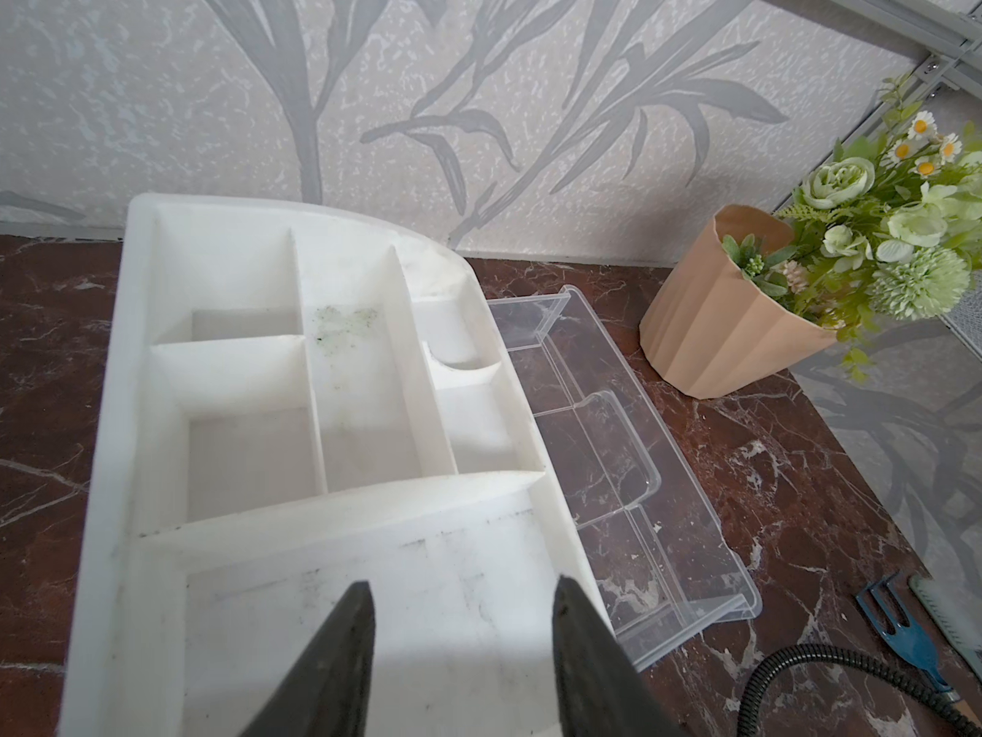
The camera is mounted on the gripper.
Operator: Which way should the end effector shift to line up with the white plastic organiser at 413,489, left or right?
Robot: Left
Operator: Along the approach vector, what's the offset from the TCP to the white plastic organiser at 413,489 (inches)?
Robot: 2.4 inches
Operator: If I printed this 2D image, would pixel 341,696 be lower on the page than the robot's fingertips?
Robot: Yes
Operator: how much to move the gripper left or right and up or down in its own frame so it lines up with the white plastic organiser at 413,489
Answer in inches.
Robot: Left by 0.8 inches / down by 1.0 inches
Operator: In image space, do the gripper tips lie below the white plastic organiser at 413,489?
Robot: Yes
